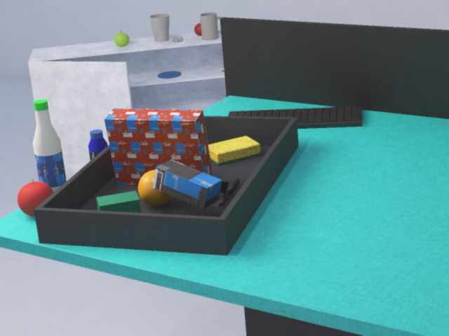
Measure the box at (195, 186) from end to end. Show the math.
Actual size ≈ 14.0 cm
Edge pixels: (155, 171), (218, 196)
Size in pixels = √((218 - 155)² + (196 - 171)²) = 68 px
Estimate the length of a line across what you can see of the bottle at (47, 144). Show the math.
Actual size ≈ 5.9 cm
Edge pixels: (33, 147), (60, 143)
Size in pixels = √((60 - 33)² + (147 - 143)²) = 27 px
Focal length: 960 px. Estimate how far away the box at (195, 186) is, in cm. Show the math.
Depth = focal length × actual size / size in pixels = 960 × 14.0 / 68 = 197.6 cm
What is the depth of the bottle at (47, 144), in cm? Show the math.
Depth = focal length × actual size / size in pixels = 960 × 5.9 / 27 = 209.8 cm
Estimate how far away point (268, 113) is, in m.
2.558
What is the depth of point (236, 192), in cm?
210.5
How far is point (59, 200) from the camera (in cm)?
199.8
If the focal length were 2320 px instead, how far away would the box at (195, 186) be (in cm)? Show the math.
Depth = focal length × actual size / size in pixels = 2320 × 14.0 / 68 = 477.6 cm
